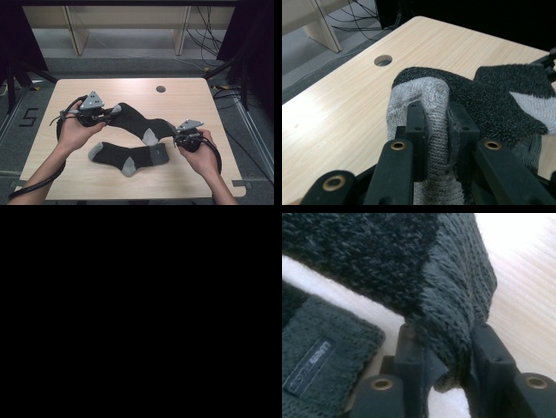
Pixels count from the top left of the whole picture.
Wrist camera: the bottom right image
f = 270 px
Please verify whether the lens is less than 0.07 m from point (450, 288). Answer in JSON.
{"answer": false}
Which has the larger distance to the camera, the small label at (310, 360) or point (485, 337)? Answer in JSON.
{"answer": "small label at (310, 360)"}
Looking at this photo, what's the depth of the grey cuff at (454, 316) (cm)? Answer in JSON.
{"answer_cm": 8.5}
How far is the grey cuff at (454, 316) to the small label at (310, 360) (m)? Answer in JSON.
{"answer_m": 0.119}
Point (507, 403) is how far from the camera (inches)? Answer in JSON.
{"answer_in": 2.9}
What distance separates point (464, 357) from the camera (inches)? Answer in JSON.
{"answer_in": 3.4}
